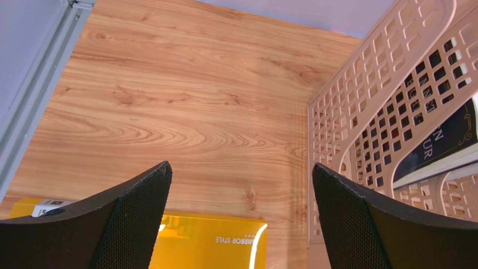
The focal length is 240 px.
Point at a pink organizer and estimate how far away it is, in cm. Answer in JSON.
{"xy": [366, 121], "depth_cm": 26.8}
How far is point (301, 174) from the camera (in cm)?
40.6
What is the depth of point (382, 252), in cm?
7.4
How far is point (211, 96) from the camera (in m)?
0.433
